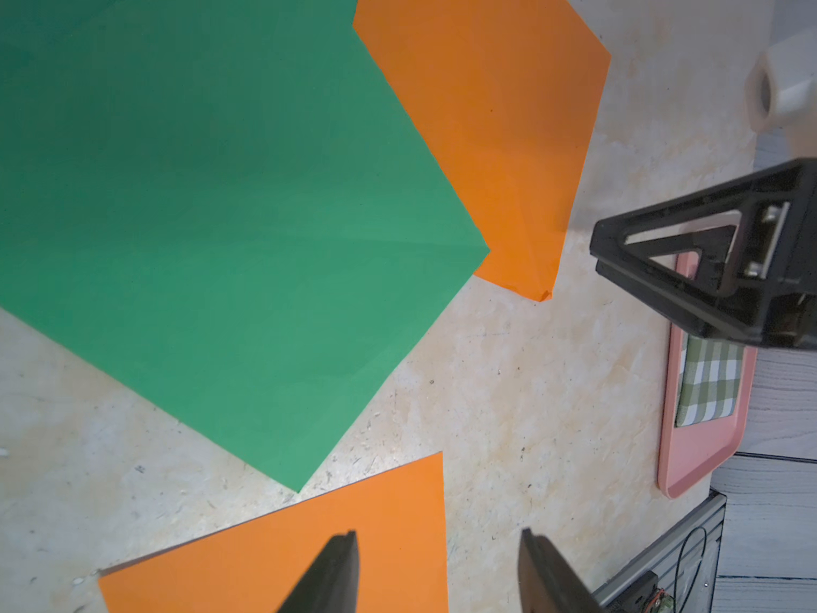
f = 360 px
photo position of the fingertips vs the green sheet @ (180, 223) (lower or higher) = lower
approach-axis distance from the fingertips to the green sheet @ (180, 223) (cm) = 10
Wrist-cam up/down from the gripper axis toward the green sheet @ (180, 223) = up
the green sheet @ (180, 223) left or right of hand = left
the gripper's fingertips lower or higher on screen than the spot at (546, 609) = higher
